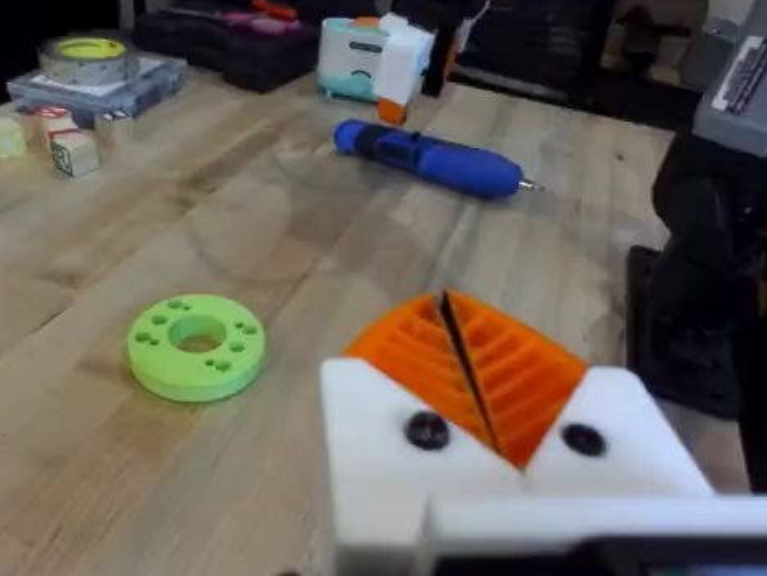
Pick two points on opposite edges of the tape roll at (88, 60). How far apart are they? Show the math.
Physical size ~ 10.5 cm
Opposite edges: (40, 60), (135, 60)
Apparent size = 135 - 40 = 95 px
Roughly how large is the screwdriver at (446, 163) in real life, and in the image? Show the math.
Physical size ~ 23.7 cm
Opposite edges: (334, 133), (544, 190)
Apparent size = sqrt((544 - 334)**2 + (190 - 133)**2) = 218 px
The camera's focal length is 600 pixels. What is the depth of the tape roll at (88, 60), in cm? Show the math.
Distance from the camera = focal length * physical size / apparent size = 600 * 10.5 / 95 = 66.3 cm
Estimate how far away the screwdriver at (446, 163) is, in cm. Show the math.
Distance from the camera = focal length * physical size / apparent size = 600 * 23.7 / 218 = 65.2 cm
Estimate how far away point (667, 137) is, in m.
0.822
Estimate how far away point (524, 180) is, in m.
0.659
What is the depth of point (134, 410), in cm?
36.0
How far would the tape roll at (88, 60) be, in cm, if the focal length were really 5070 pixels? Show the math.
Distance from the camera = focal length * physical size / apparent size = 5070 * 10.5 / 95 = 560.4 cm
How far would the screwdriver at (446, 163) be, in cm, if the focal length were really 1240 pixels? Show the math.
Distance from the camera = focal length * physical size / apparent size = 1240 * 23.7 / 218 = 134.8 cm
